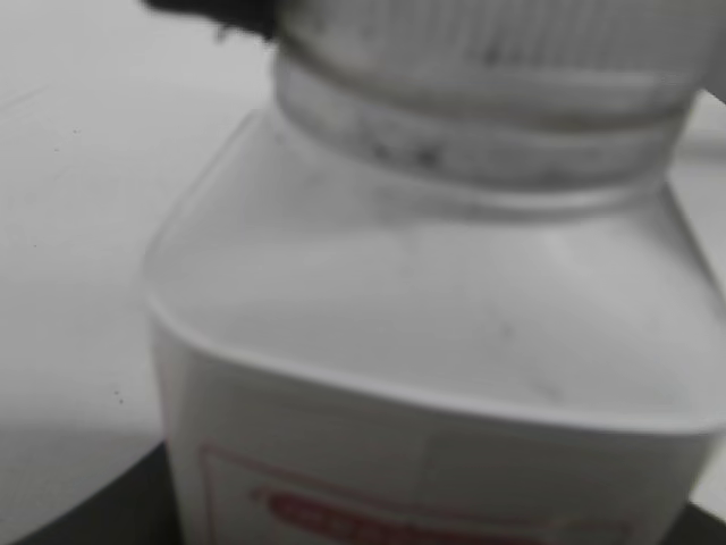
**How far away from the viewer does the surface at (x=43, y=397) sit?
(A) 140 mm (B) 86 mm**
A

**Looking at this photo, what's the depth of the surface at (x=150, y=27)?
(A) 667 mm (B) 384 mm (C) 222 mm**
B

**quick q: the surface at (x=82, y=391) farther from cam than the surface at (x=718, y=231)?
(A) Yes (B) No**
B

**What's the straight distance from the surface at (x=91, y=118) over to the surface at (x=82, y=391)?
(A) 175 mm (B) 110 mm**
A

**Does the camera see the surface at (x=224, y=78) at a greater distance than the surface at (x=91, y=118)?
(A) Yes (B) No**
A

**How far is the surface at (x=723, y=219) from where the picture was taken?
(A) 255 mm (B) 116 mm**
A

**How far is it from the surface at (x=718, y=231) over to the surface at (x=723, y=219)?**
13 mm

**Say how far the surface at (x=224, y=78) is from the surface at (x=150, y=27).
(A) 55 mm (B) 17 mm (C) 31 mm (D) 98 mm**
D

